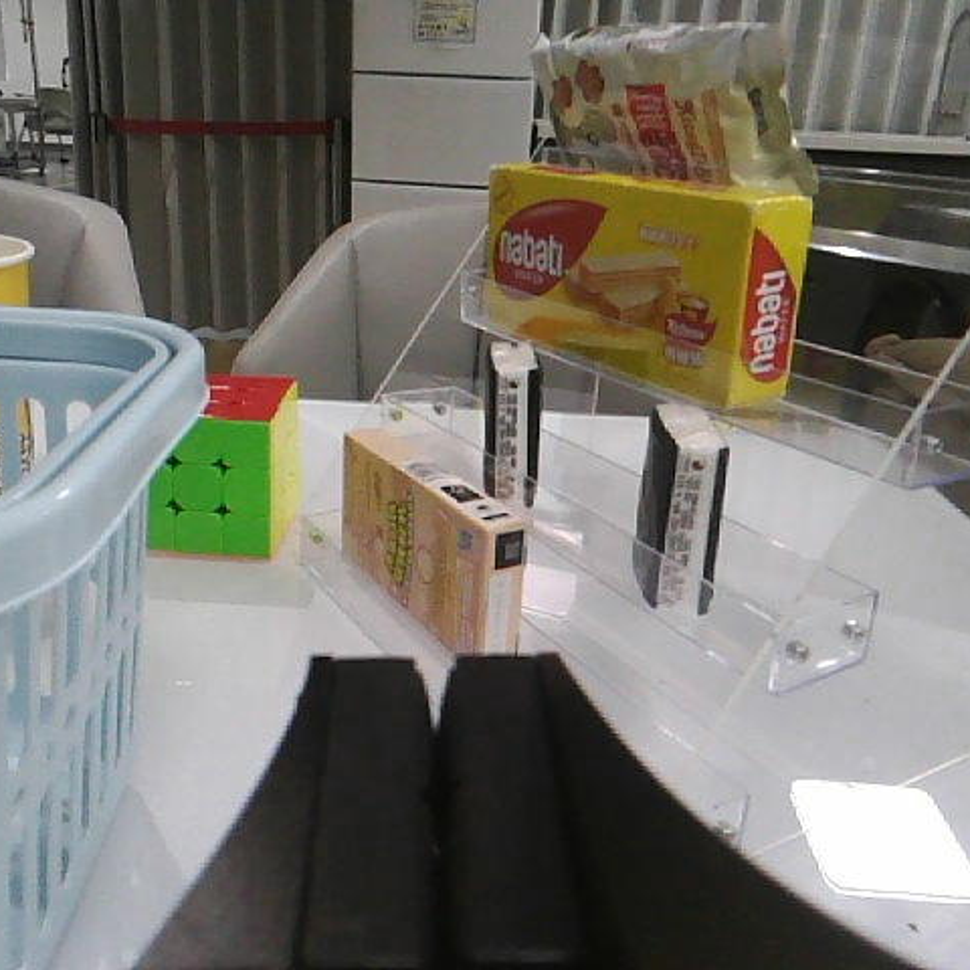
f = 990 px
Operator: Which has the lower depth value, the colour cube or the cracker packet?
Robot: The cracker packet
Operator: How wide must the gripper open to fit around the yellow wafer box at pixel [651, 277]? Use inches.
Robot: Around 3.6 in
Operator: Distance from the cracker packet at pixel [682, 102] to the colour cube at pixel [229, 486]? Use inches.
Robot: Around 12.8 in
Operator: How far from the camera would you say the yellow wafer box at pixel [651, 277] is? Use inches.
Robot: Around 18.5 in
